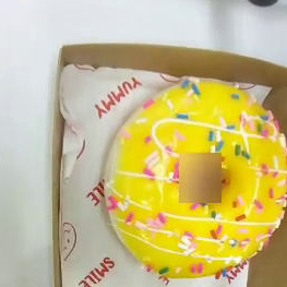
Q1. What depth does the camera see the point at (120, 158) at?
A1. 16.7 centimetres.

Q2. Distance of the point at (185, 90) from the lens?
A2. 17.4 centimetres.

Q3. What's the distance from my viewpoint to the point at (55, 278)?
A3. 17.8 centimetres.

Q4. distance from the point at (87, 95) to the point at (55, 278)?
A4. 8.8 centimetres.

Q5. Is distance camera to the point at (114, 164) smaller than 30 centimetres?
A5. Yes.

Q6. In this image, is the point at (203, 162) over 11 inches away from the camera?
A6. No.

